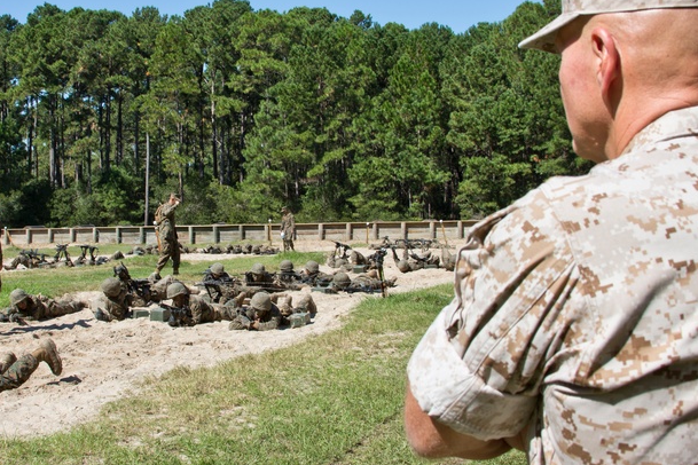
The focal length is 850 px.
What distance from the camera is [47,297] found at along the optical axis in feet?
50.0

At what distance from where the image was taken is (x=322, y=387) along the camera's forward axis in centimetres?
909

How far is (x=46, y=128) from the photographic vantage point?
71425 mm

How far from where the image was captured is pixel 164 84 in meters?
66.8

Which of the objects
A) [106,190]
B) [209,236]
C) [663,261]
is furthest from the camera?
[106,190]

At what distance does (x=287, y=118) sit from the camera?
201ft

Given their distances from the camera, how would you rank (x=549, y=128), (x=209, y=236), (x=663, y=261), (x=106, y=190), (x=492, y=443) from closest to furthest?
(x=663, y=261) < (x=492, y=443) < (x=209, y=236) < (x=549, y=128) < (x=106, y=190)

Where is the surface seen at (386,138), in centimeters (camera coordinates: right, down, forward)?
(259, -653, 5891)

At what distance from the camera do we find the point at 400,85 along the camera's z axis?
199 feet

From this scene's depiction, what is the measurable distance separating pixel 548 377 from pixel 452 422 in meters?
0.22

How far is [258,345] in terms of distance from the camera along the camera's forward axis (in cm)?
1229

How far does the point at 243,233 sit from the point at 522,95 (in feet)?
71.8

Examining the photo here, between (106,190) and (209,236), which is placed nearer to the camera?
(209,236)

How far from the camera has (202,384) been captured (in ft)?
29.3

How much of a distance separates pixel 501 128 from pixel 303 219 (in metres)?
14.8

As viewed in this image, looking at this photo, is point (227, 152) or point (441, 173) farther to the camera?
point (227, 152)

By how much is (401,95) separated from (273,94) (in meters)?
11.0

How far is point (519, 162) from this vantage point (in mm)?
54512

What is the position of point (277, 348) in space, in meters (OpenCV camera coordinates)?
(-0.98, 1.59, 11.70)

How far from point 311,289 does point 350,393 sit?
10083 mm

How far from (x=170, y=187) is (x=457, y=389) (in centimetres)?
6612

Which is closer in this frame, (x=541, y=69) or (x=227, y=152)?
(x=541, y=69)

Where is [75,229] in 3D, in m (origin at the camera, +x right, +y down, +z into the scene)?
(-14.53, -0.15, 44.61)
